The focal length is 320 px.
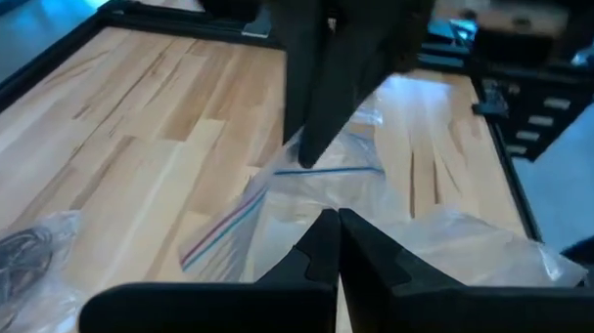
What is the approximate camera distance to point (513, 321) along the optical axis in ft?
0.111

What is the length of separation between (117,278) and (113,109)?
0.279 meters

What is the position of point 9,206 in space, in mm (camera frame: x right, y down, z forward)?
(-330, 46, 368)

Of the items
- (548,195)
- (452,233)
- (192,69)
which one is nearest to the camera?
(452,233)

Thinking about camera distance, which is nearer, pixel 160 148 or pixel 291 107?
pixel 291 107

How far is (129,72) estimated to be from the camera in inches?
21.79

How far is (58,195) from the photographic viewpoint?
1.248 ft

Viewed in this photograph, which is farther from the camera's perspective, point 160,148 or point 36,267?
point 160,148

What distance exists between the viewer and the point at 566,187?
55.27 inches

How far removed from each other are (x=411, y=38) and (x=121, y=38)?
0.662 m

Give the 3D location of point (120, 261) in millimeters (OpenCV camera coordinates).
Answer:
(-183, 99, 331)

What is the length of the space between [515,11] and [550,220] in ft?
5.054

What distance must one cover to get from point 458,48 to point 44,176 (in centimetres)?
71.0

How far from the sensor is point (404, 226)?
14.55 inches

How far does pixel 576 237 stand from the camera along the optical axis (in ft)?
4.027

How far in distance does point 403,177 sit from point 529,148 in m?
0.450

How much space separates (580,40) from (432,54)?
0.545 m

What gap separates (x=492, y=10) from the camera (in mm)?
126

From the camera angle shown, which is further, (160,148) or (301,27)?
(160,148)

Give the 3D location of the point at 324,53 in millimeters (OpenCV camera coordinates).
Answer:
(11, -46, 128)

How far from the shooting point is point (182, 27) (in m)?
0.640

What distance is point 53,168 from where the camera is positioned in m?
0.408

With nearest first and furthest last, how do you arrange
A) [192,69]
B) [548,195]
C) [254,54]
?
[192,69]
[254,54]
[548,195]
